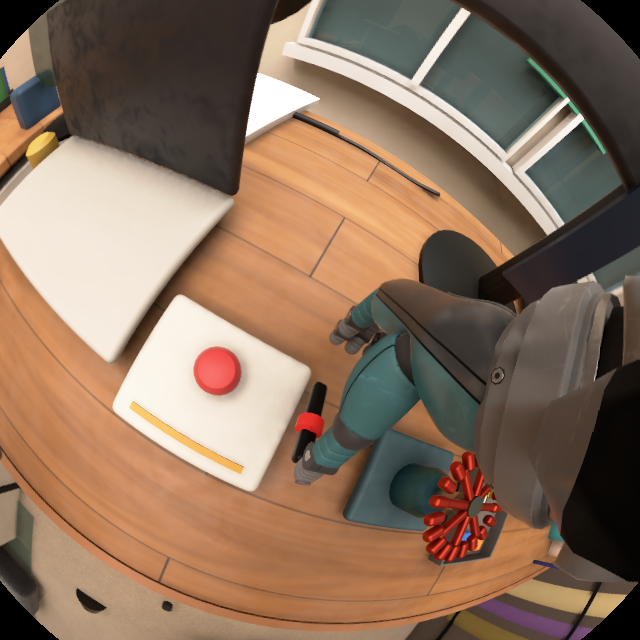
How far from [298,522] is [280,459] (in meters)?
0.075

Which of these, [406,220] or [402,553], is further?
[406,220]

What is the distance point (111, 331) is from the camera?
16.6cm

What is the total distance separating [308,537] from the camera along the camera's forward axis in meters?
0.190

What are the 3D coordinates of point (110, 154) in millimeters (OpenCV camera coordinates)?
(-307, -242, 213)

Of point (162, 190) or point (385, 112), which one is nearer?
point (162, 190)

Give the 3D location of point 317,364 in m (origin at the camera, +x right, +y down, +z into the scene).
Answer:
(-0.003, 0.046, 0.257)

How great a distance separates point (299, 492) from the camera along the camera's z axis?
0.207m

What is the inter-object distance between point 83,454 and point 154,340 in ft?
0.518

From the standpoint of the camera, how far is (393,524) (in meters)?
0.198

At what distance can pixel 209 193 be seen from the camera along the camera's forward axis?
24.1 centimetres

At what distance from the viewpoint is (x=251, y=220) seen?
288 millimetres

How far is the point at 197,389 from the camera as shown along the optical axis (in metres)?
0.185

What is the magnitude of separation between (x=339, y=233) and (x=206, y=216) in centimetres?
17.5

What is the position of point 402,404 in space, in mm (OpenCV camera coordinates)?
(31, 32, 86)

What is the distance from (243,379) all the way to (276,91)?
0.600m

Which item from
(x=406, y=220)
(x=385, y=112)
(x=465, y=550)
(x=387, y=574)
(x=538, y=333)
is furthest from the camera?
(x=385, y=112)

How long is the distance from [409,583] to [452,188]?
1309 millimetres

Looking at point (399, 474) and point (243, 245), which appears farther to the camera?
point (243, 245)

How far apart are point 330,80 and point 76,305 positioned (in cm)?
115.3

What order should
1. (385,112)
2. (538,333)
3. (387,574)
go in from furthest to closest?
(385,112), (387,574), (538,333)

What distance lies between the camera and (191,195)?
0.764ft

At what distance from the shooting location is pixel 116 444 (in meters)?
0.163
